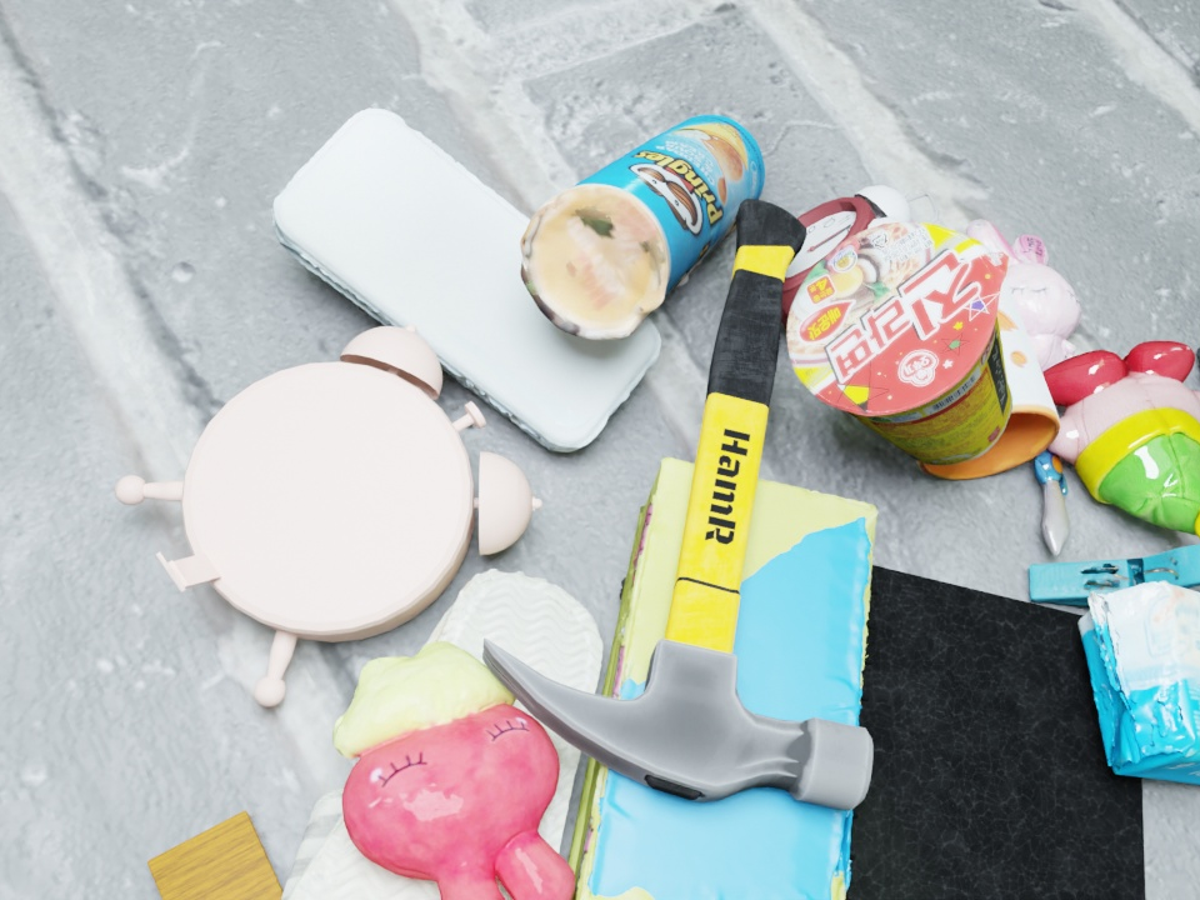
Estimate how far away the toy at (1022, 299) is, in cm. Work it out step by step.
Opposite edges: (979, 219), (1069, 356)
Physical span across the line of sight ≈ 10.5 cm
Span in pixels = √((1069 − 979)² + (356 − 219)²) = 164 px
Focal length ≈ 1150 px
Depth = focal length × physical span ÷ span in pixels = 1150 × 10.5 ÷ 164 = 73.6 cm
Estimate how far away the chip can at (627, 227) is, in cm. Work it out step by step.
Opposite edges: (738, 122), (546, 316)
Physical span across the line of sight ≈ 15.1 cm
Span in pixels = √((738 − 546)² + (316 − 122)²) = 273 px
Depth = focal length × physical span ÷ span in pixels = 1150 × 15.1 ÷ 273 = 63.6 cm
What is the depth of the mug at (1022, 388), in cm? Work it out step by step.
Opposite edges: (1009, 293), (926, 473)
Physical span across the line of sight ≈ 11.6 cm
Span in pixels = √((1009 − 926)² + (473 − 293)²) = 198 px
Depth = focal length × physical span ÷ span in pixels = 1150 × 11.6 ÷ 198 = 67.4 cm
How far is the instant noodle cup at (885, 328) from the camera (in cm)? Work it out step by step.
Opposite edges: (919, 224), (920, 463)
Physical span across the line of sight ≈ 12.0 cm
Span in pixels = √((920 − 919)² + (463 − 224)²) = 239 px
Depth = focal length × physical span ÷ span in pixels = 1150 × 12.0 ÷ 239 = 57.7 cm
